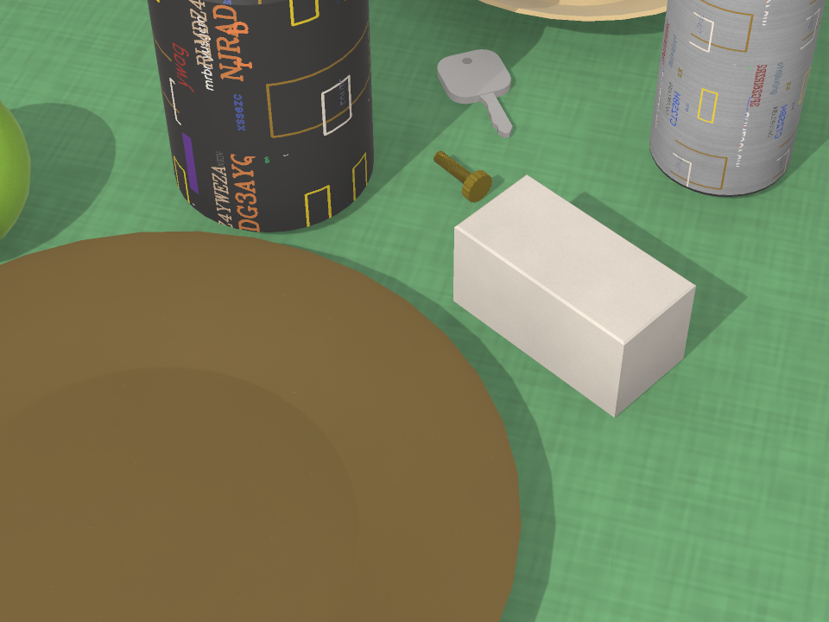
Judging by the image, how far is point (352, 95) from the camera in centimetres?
57.4

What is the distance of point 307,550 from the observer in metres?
0.51

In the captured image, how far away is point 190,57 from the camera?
0.55 metres

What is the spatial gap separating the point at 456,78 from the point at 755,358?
173mm

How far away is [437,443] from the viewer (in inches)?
20.72

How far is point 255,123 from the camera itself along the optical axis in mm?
561

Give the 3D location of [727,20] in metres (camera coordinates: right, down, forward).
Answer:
(0.104, -0.097, 0.555)

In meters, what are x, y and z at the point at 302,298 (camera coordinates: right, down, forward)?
(-0.038, -0.004, 0.566)

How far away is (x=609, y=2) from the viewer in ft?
2.26

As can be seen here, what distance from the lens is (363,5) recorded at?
0.56m

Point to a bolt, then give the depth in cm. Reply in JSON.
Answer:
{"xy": [470, 180], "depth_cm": 61.0}

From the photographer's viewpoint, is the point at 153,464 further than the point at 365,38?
No

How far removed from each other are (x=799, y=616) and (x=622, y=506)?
0.209ft

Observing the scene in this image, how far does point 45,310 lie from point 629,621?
8.72 inches

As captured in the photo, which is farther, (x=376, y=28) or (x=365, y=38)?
(x=376, y=28)

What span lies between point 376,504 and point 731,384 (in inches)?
5.10

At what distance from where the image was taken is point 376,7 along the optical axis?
69.5 cm

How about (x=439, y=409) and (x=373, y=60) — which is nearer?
(x=439, y=409)
